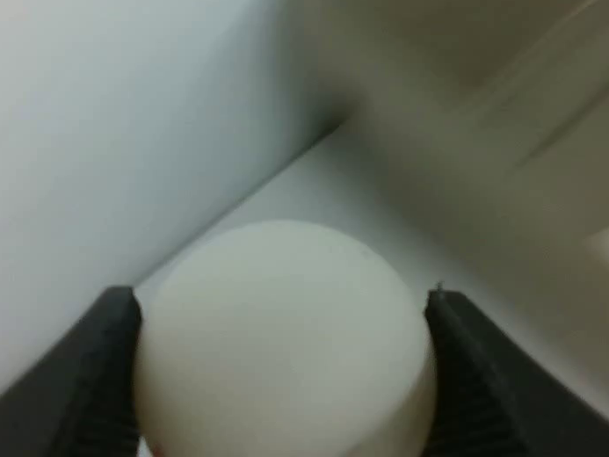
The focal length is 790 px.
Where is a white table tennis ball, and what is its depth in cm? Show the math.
Pixel: (294, 337)
Opposite edges: (140, 339), (430, 339)
Span in the image = 430 - 140 = 290 px
Physical span: about 3.8 cm
Distance from the camera = focal length * physical span / span in the image = 790 * 3.8 / 290 = 10.4 cm
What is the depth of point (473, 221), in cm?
23.8
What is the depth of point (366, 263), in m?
0.111
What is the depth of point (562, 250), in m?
0.219
